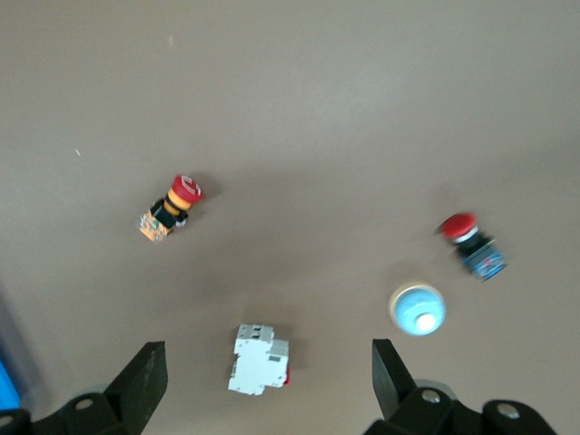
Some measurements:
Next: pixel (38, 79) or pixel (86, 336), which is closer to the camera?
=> Pixel (38, 79)
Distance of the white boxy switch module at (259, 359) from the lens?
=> 42.6cm
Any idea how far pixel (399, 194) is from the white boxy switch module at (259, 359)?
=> 26.0cm
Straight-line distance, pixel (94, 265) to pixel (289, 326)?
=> 25.8cm
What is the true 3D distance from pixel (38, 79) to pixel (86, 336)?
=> 32.0cm
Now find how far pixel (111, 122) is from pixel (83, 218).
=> 12.2cm
